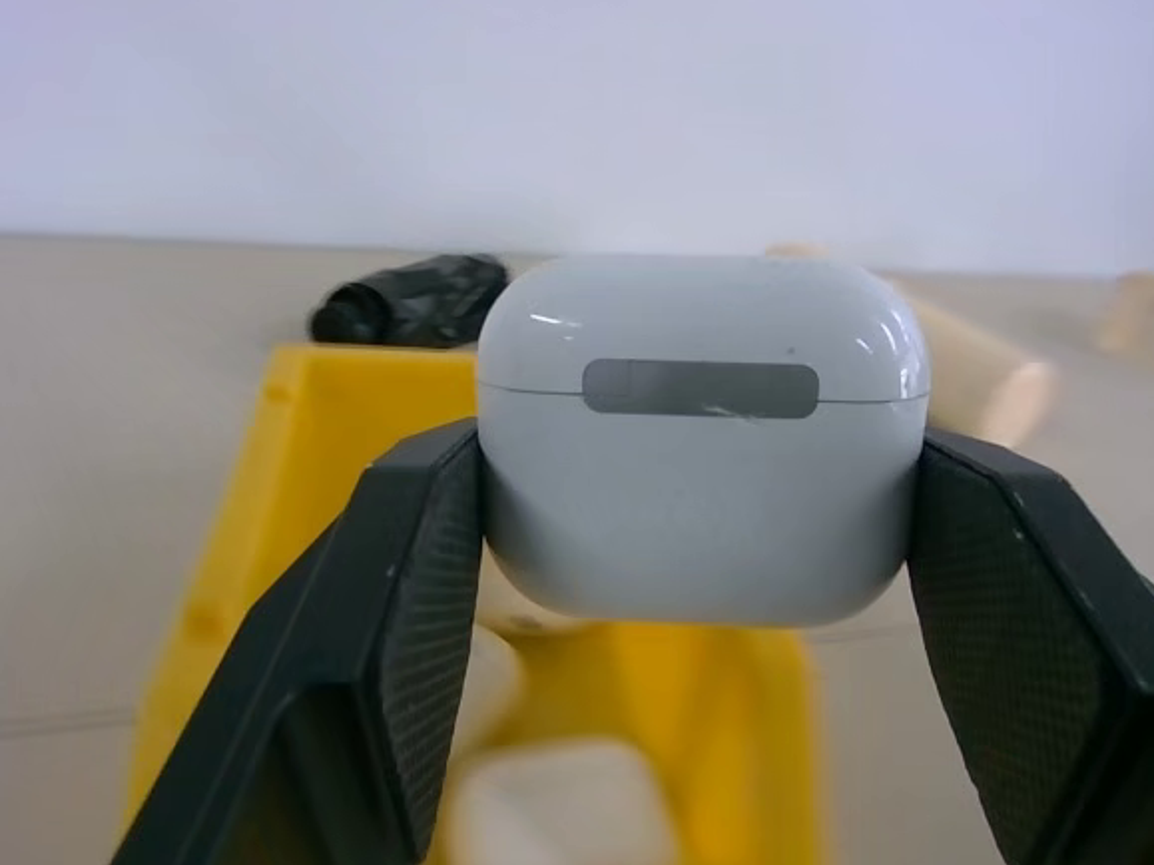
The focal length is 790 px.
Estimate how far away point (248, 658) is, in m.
0.060
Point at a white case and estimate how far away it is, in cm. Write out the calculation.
Pixel: (702, 425)
Opposite edges: (482, 437), (922, 443)
Size in the image = sqrt((922 - 482)^2 + (443 - 437)^2) = 440 px
True size ≈ 5.0 cm
Distance from the camera = focal length * true size / size in the image = 790 * 5.0 / 440 = 9.0 cm
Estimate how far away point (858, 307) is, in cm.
8.4
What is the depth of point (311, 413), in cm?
23.0
